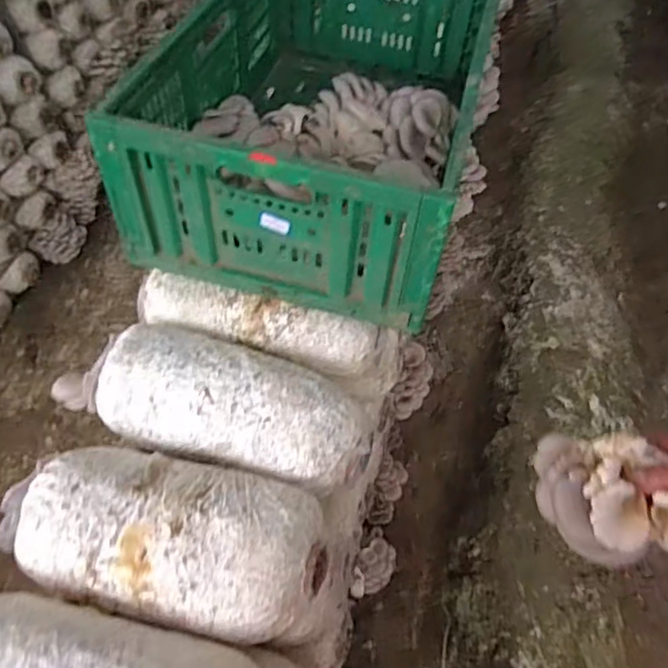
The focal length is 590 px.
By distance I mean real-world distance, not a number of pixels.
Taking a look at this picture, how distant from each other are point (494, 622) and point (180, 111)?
1111mm

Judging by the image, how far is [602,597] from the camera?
127.2 centimetres

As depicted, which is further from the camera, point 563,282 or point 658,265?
point 658,265

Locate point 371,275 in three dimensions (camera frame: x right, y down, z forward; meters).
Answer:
(0.045, -0.070, 0.693)

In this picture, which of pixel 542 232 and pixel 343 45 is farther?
pixel 542 232

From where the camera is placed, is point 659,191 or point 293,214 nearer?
point 293,214

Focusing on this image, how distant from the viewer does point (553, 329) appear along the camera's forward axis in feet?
5.215

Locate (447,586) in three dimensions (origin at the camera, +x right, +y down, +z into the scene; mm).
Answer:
(251, 554, 1302)

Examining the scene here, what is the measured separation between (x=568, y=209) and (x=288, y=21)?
1.164m

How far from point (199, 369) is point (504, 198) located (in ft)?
5.397

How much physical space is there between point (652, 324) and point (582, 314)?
0.961 feet

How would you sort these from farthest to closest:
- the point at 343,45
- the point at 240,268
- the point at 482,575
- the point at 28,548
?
the point at 482,575
the point at 343,45
the point at 240,268
the point at 28,548

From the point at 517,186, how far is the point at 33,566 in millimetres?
1904

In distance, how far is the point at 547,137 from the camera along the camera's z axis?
83.75 inches

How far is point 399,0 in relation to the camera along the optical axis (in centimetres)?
98.0

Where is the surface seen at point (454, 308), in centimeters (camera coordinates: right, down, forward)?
(37.9, -8.3, 184.3)

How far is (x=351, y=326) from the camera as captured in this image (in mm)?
755

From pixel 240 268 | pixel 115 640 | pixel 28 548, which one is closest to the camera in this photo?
pixel 115 640

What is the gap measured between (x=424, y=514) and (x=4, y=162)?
1.553 metres

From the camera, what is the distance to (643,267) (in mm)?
2002

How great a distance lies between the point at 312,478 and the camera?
26.24 inches

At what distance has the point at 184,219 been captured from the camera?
715 mm

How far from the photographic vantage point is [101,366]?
725 mm
